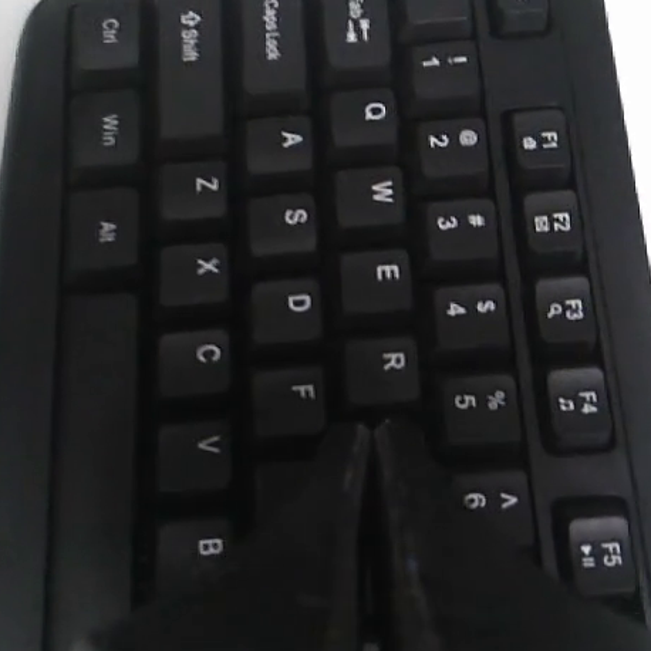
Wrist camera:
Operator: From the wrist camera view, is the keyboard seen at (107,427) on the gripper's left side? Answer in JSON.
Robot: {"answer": true}
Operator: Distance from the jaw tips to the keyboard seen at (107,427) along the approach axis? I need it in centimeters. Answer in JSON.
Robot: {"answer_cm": 2.2}
